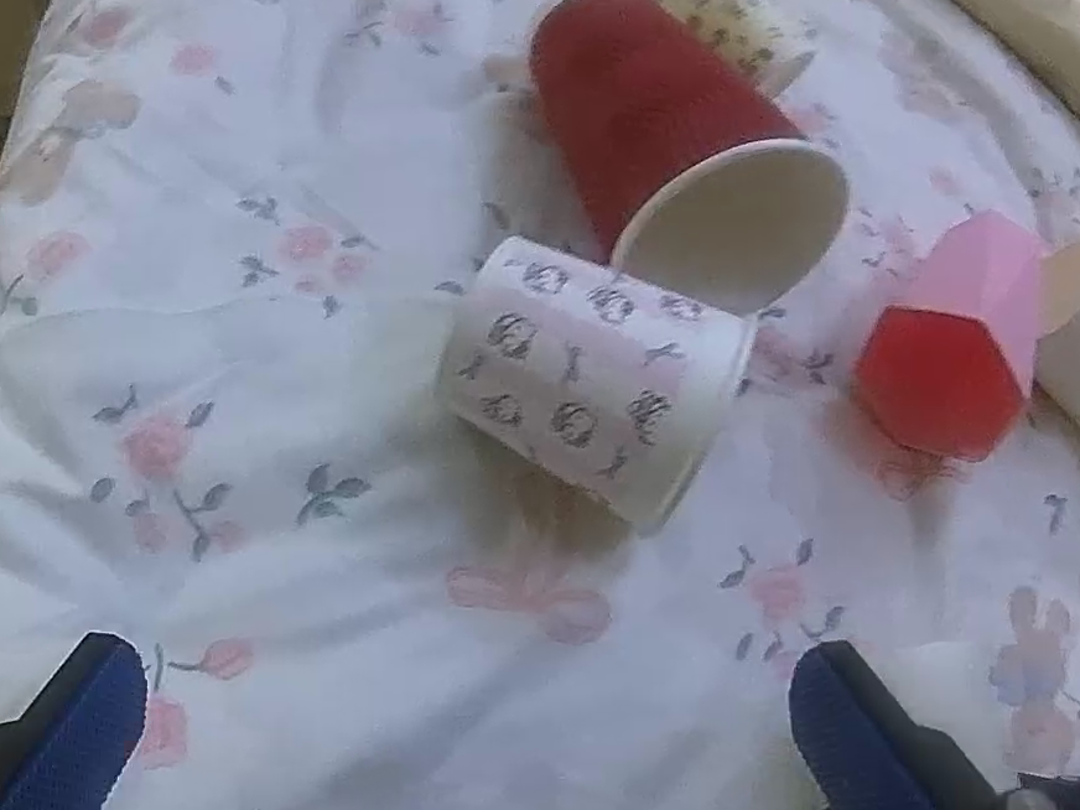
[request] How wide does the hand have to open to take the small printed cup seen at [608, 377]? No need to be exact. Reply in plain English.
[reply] Just about 72 mm.
